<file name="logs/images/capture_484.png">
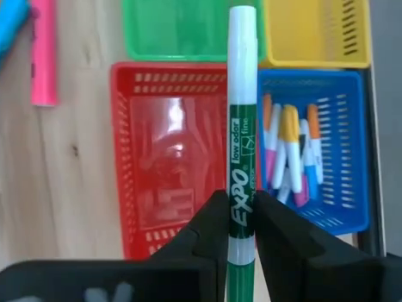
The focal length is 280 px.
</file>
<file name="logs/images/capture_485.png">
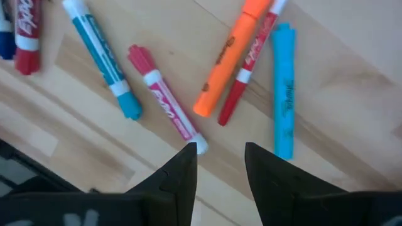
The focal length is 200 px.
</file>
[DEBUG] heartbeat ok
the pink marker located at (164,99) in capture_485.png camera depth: 191 millimetres
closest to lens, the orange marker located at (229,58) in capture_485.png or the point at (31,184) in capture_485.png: The orange marker located at (229,58) in capture_485.png
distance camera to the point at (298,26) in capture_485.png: 167 millimetres
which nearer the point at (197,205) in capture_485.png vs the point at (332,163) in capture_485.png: The point at (332,163) in capture_485.png
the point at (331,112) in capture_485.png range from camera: 185 millimetres
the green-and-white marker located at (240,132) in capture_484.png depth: 94 millimetres
